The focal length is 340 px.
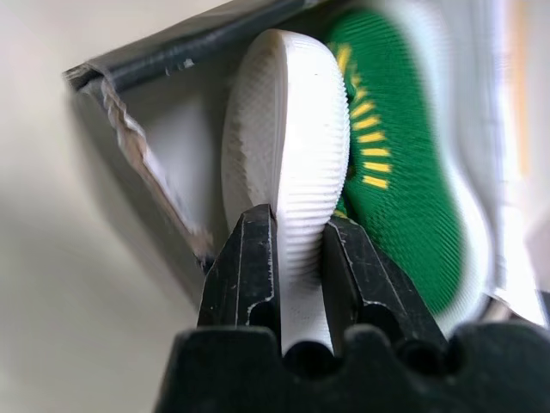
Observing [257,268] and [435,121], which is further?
[435,121]

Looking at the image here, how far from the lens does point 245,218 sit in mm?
86

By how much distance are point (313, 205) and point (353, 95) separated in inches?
1.60

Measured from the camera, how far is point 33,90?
0.355 ft

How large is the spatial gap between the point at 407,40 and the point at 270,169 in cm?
6.1

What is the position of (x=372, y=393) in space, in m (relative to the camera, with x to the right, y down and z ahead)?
(0.015, 0.028, 0.051)

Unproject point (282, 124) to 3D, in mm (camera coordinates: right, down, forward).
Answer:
(3, -21, 89)

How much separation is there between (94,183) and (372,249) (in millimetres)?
100

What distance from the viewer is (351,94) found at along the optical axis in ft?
0.34

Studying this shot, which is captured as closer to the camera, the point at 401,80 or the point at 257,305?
the point at 257,305

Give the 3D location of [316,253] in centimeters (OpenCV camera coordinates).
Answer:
(1.2, 1.2, 9.0)

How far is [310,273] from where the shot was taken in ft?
0.29

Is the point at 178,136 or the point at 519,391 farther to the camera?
the point at 178,136

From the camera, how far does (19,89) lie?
10.6cm

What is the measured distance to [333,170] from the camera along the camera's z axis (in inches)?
3.62

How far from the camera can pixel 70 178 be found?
0.391ft

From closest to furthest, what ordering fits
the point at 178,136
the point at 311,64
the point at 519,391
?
the point at 519,391, the point at 311,64, the point at 178,136

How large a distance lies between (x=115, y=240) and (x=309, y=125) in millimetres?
88

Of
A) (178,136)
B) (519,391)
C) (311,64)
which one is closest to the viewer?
(519,391)

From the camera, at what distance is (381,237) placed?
0.11 meters

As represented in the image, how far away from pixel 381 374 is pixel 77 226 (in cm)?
11.4

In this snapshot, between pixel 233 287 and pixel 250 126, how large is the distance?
6.0cm

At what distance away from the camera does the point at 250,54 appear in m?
0.11
